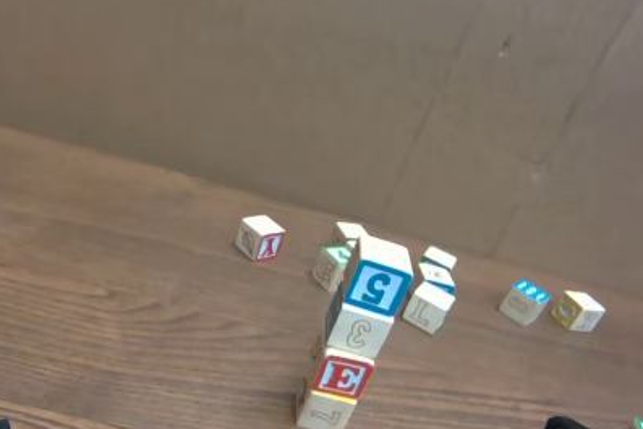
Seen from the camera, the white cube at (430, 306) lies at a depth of 0.451 m.
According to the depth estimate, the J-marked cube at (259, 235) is 0.471 m from the camera.
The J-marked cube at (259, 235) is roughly 0.042 m across.
